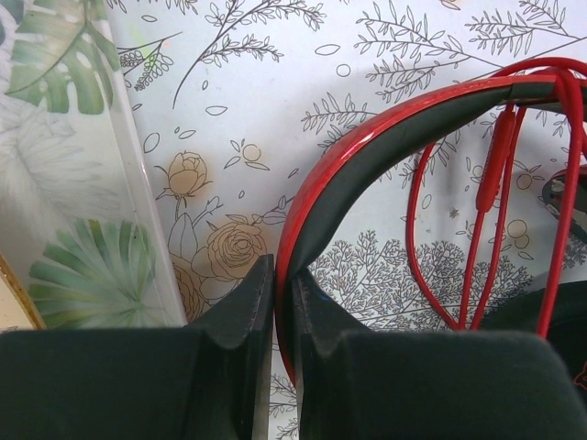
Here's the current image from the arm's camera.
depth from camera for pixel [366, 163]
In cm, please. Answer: 11.7cm
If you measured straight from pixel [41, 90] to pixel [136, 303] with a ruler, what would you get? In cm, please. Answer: 9.3cm
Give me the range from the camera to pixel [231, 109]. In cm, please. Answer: 15.5cm
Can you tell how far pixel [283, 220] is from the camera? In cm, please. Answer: 16.4cm
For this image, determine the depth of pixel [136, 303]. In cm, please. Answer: 15.3cm
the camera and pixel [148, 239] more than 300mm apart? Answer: no
